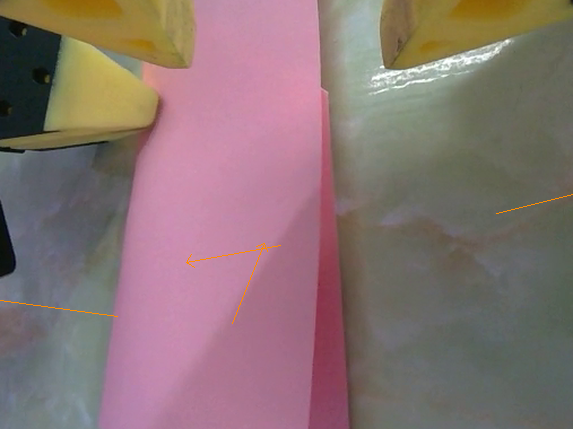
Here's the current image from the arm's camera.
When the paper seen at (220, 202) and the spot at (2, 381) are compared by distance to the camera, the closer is the paper seen at (220, 202).
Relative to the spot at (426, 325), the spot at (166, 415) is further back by 5.2 centimetres.
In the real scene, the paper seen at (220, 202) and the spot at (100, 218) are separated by 8.3 centimetres, point to point.
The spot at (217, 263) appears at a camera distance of 14.6 centimetres.
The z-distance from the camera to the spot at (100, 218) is 20.3 centimetres.
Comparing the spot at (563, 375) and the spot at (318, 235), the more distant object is the spot at (318, 235).
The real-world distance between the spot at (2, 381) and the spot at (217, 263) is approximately 18.6 centimetres.
